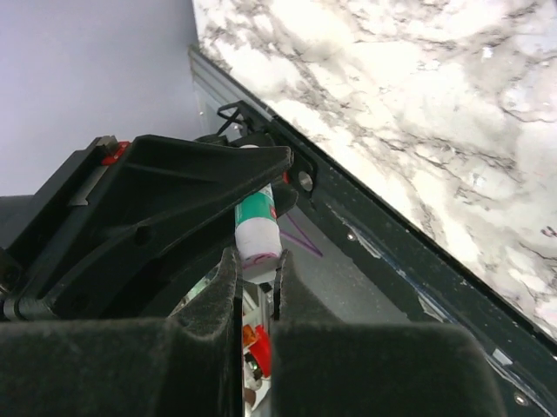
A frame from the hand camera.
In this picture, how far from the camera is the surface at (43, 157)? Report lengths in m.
~0.625 m
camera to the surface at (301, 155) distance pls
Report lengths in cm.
~47.2 cm
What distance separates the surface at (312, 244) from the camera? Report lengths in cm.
~56.9 cm
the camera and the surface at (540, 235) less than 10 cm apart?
nope
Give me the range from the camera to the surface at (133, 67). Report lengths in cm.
~61.8 cm
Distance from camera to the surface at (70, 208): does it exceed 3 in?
yep
